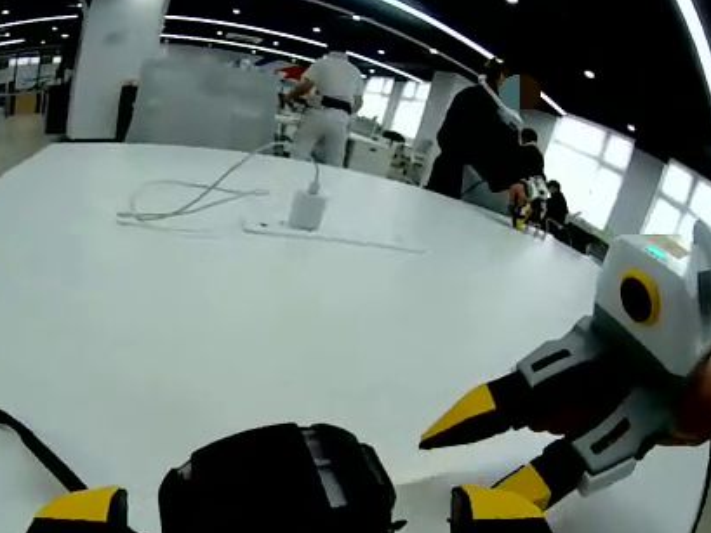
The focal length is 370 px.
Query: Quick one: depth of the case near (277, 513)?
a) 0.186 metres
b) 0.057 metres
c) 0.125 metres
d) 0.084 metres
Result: d
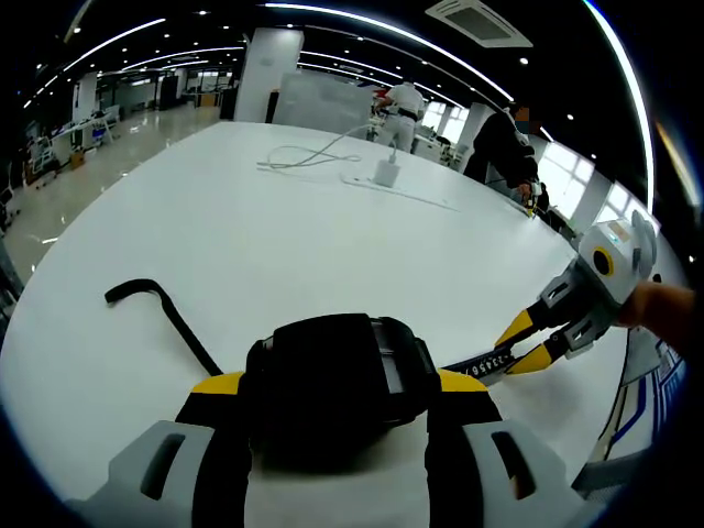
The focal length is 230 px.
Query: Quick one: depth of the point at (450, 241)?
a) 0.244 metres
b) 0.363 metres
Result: b
